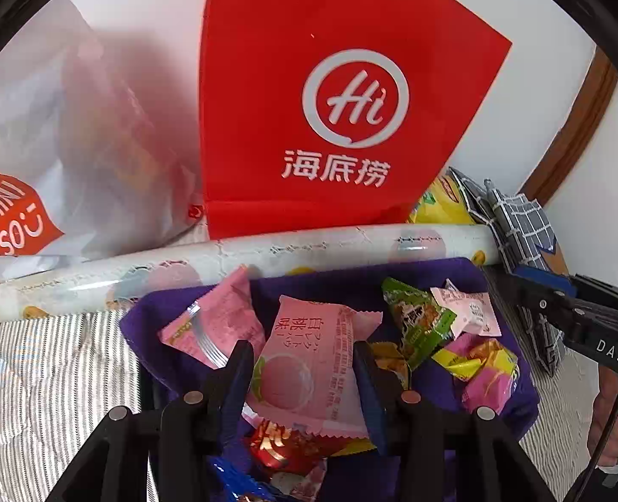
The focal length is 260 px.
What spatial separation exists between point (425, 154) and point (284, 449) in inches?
10.03

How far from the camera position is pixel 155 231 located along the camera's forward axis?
205 mm

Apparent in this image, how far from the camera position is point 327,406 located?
95 mm

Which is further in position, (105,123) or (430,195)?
(430,195)

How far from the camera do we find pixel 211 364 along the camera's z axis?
13.2 centimetres

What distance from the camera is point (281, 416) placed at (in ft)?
0.308

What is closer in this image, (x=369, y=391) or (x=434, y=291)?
(x=369, y=391)

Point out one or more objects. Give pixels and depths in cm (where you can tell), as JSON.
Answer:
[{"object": "purple fabric bin", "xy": [391, 279], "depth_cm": 23.5}, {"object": "pink peach-print packet", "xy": [310, 360], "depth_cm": 11.2}, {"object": "white Miniso plastic bag", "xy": [50, 155]}, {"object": "red paper bag", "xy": [327, 112], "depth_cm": 17.6}]

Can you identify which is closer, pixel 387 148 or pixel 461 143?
pixel 387 148

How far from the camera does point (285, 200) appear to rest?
233 millimetres

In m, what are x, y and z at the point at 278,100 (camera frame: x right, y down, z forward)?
(-0.020, -0.106, 0.160)

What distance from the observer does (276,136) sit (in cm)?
18.4

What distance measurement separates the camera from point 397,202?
0.262 meters

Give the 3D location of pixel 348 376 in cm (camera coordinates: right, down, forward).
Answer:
(1.8, 5.4, 10.4)

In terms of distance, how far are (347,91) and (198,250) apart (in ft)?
0.528

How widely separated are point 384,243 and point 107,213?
0.771 feet

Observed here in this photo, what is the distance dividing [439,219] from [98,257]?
367 millimetres

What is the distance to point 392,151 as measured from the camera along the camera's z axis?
21.2 centimetres
